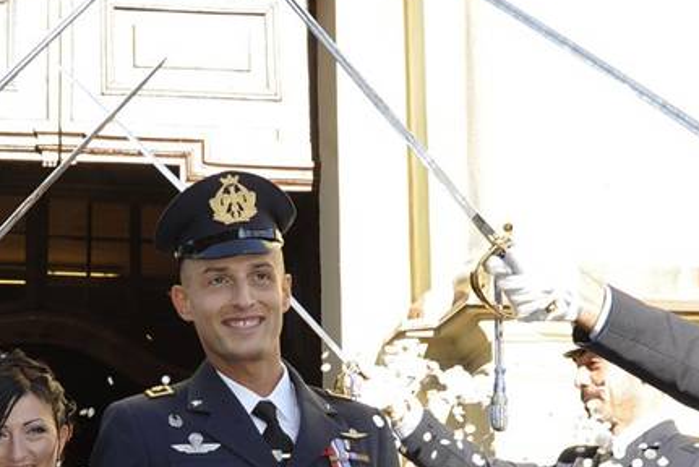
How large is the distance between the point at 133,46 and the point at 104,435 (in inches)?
161

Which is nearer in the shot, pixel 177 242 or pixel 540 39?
pixel 177 242

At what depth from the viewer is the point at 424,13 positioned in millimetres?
7695

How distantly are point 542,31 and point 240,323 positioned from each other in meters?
0.83

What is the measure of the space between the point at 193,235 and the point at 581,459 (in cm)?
176

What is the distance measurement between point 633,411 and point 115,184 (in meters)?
4.97

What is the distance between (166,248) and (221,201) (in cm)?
21

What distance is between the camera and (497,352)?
4400 mm

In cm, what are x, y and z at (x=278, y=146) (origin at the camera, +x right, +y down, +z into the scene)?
(-27, -33, 804)

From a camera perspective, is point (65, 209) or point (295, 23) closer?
point (295, 23)

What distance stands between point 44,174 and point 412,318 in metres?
2.02

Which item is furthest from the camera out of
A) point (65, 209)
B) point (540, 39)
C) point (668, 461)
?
point (65, 209)

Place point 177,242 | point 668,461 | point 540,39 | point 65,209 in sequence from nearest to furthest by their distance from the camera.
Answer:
point 177,242, point 668,461, point 540,39, point 65,209

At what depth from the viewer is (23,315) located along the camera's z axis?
36.0ft

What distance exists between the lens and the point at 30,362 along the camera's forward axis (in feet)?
16.2

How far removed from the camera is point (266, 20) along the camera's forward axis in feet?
26.8

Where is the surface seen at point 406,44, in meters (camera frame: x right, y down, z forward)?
(0.21, -0.70, 7.90)

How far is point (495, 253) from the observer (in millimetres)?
4147

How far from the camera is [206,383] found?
411cm

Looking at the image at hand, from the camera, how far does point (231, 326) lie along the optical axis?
4.12 meters

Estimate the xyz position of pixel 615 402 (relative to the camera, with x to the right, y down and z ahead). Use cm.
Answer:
(68, 44, 556)

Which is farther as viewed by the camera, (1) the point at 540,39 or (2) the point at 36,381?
(1) the point at 540,39

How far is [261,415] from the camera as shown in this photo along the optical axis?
4094 millimetres
